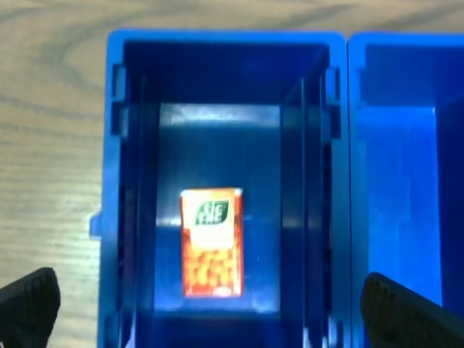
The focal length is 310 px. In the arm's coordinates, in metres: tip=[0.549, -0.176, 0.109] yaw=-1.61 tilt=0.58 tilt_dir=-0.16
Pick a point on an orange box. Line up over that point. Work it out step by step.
Orange box: pixel (211, 206)
Spot straight below the gripper: (201, 259)
Gap right in the picture ≈ 0.004 m
Gap up in the picture ≈ 0.026 m
Picture right, in the arm's axes = (cos(yaw), sin(yaw)) = (cos(-1.61), sin(-1.61)) = (-0.039, -0.999)
Picture up, in the arm's axes = (-sin(yaw), cos(yaw)) = (0.999, -0.039)
Move = gap right * picture right + gap up * picture up = 0.004 * (-0.039, -0.999) + 0.026 * (0.999, -0.039) = (0.026, -0.005) m
Target = tip + move = (0.549, -0.176) + (0.026, -0.005) = (0.575, -0.181) m
Distance to move = sqrt(0.026^2 + (-0.005)^2) = 0.026 m
Lined up already (within 0.02 m)? 0.026 >= 0.02, so no
